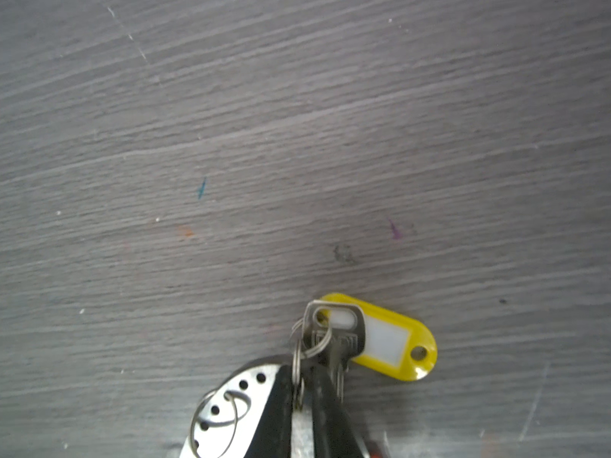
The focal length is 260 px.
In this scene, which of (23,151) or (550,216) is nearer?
(550,216)

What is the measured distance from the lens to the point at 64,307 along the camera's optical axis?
12.2cm

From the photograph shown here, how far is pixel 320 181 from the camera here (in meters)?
0.11

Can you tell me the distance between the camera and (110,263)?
0.12 metres

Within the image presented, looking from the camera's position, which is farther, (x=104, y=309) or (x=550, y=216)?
(x=104, y=309)

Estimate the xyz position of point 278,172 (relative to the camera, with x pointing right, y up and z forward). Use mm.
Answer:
(-12, 23, 113)

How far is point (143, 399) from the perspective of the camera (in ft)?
0.37

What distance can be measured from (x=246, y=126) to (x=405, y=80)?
0.07 m

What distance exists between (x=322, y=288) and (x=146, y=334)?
82 millimetres

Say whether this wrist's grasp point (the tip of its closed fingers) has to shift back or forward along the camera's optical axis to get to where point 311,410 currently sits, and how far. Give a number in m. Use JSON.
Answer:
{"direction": "back", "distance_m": 0.024}

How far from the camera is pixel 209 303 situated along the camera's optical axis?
112 millimetres

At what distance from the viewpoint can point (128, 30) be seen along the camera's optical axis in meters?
0.13

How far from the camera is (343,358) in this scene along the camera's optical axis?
101 mm

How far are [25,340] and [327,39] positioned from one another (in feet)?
0.64

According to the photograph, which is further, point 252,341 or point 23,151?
point 23,151

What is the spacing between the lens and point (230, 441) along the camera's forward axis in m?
0.10

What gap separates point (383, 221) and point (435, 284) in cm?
3.0

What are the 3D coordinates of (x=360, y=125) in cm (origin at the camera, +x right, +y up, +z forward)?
(2.3, 4.1, 10.9)

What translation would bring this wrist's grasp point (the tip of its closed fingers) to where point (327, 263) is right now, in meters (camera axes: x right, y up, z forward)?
(0.011, 0.038, 0.013)

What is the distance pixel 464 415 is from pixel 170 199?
0.482ft

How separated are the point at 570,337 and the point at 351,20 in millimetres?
146

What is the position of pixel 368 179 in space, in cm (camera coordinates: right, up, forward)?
(2.6, 1.9, 10.7)

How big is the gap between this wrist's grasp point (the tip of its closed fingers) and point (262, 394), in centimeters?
2.2

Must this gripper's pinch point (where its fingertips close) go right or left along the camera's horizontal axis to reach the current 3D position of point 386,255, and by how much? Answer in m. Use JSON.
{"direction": "right", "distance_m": 0.034}

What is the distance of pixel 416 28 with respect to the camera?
0.11 metres
